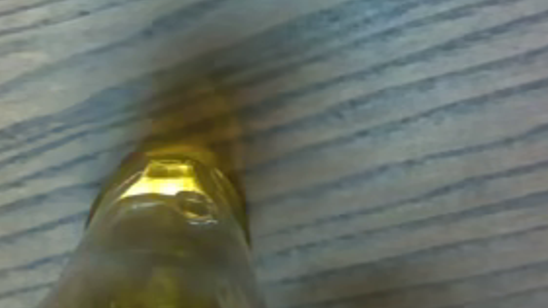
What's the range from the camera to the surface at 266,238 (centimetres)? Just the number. 18.6
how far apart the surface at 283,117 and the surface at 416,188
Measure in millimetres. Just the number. 41
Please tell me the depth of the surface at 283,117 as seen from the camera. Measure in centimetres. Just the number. 18.1
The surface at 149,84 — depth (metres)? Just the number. 0.178
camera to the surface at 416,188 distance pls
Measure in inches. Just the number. 7.3
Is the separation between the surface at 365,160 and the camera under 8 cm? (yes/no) No
